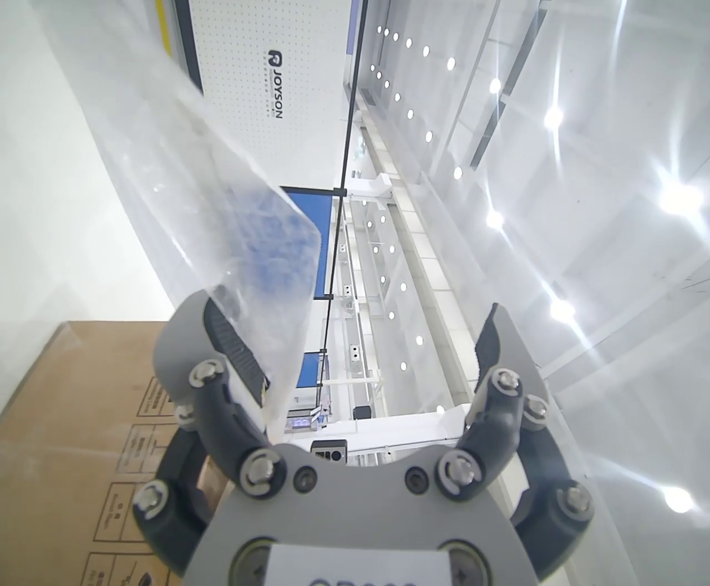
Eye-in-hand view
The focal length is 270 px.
Input: Does the gap between the lens and the spot at pixel (339, 433) exceed 3 metres? Reply YES or NO.
Output: YES
Input: From the camera's viewpoint, is the spot at pixel (601, 430) closer in than the spot at pixel (122, 301)? Reply YES or NO.
Output: NO
Input: Which one's nearer, the spot at pixel (418, 427) or the spot at pixel (579, 499)?
Output: the spot at pixel (579, 499)
Input: Can you tell me whether the spot at pixel (317, 431) or the spot at pixel (291, 174) is closer to the camera?
Output: the spot at pixel (291, 174)
